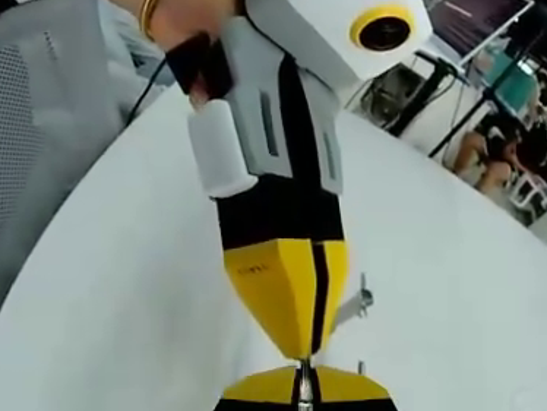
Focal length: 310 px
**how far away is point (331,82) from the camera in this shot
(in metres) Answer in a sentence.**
Point (331,82) appears at a camera distance of 0.150 metres.

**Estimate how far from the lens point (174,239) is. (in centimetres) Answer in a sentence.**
The distance from the camera to point (174,239) is 25.3 centimetres.

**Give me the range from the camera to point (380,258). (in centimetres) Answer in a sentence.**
Point (380,258) is at a depth of 33.0 centimetres.

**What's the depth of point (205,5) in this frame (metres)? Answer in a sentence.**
From the lens, point (205,5) is about 0.121 metres away.

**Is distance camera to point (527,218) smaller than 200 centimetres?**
no

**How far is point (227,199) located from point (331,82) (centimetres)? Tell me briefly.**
Straight-line distance, point (227,199) to point (331,82): 8.8 centimetres.

